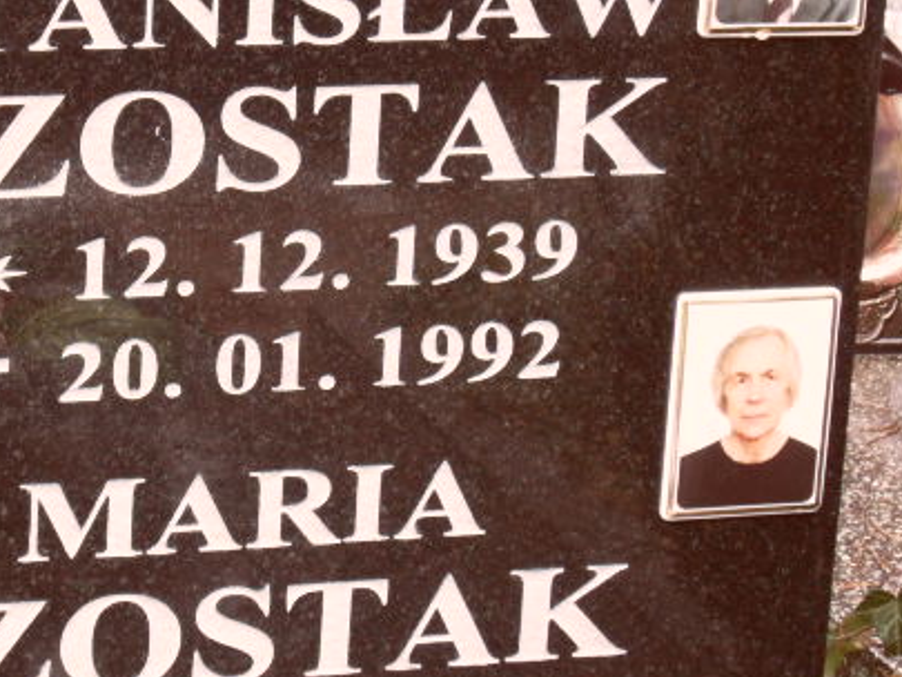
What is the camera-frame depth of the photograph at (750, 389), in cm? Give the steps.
Edge pixels: (750, 291), (750, 515)
True size across the view ≈ 11.3 cm
Apparent size = 515 - 291 = 224 px
Focal length ≈ 3950 px
Distance from the camera = focal length · true size / apparent size = 3950 · 11.3 / 224 = 199.3 cm
